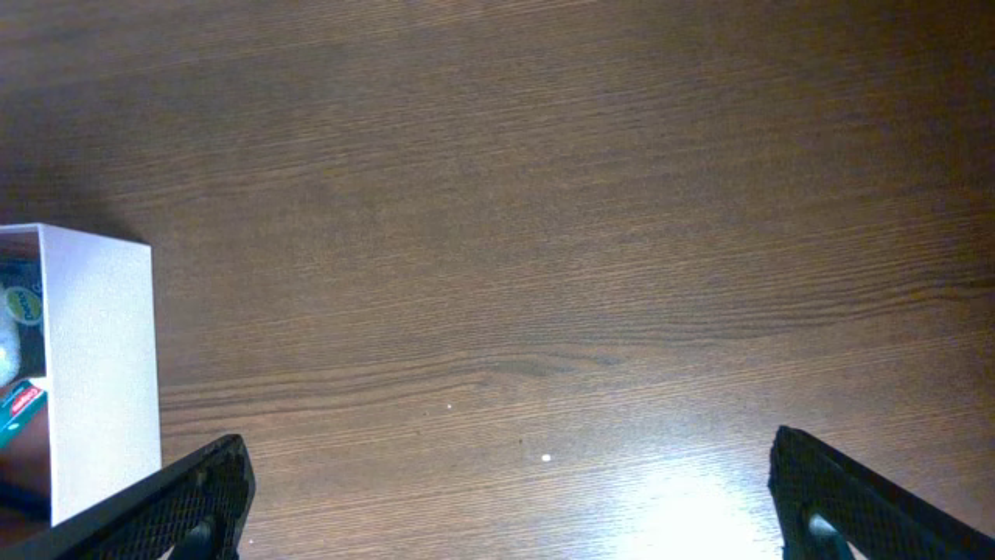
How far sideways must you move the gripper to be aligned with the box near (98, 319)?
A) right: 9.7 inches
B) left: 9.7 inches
B) left: 9.7 inches
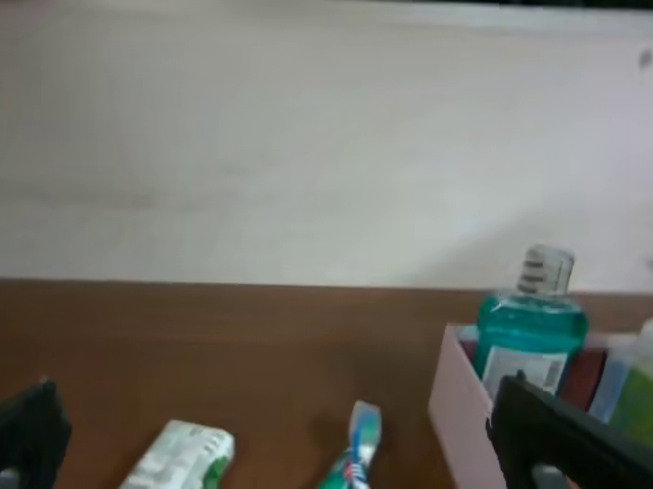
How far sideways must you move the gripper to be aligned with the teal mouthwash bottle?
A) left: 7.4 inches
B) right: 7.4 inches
B) right: 7.4 inches
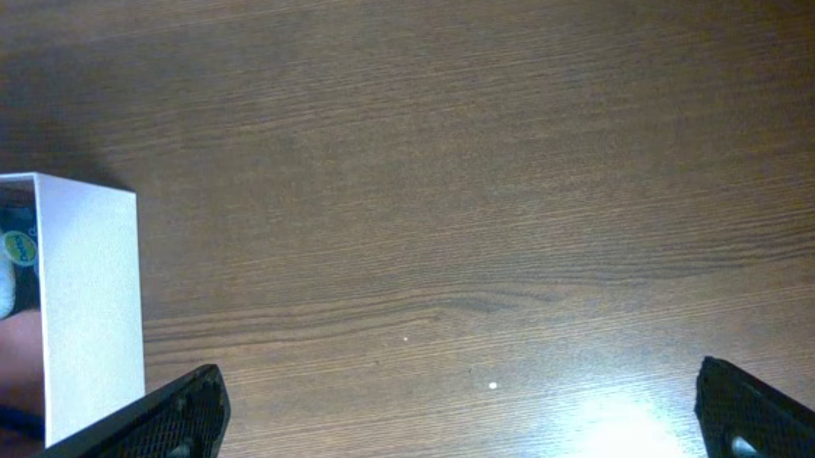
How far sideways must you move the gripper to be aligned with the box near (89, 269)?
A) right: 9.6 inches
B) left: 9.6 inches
B) left: 9.6 inches
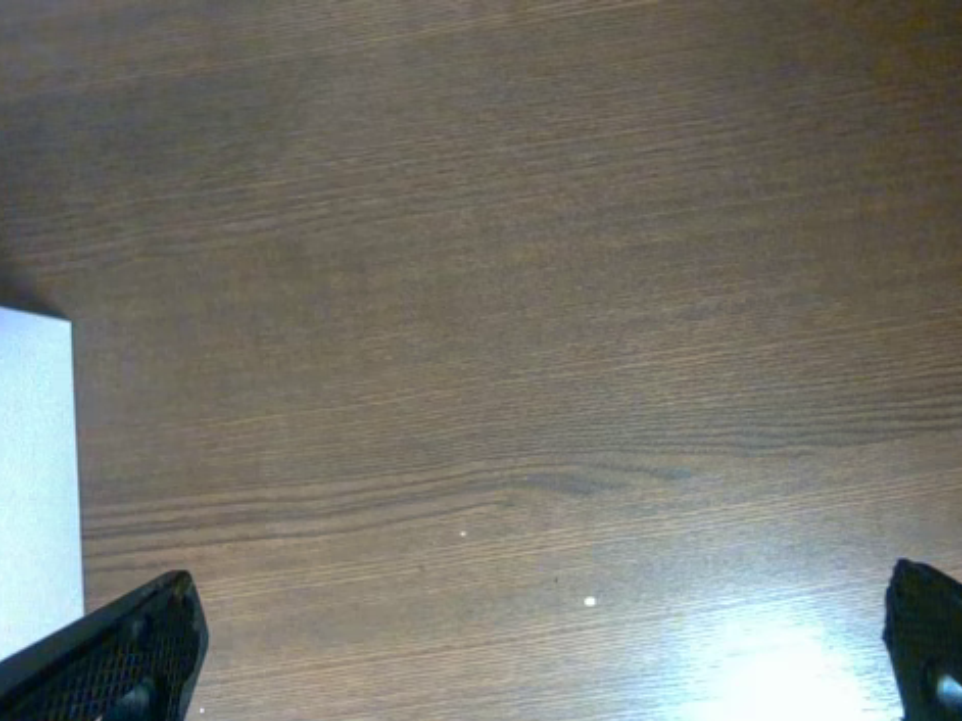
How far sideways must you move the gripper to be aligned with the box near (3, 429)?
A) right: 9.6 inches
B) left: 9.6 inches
B) left: 9.6 inches
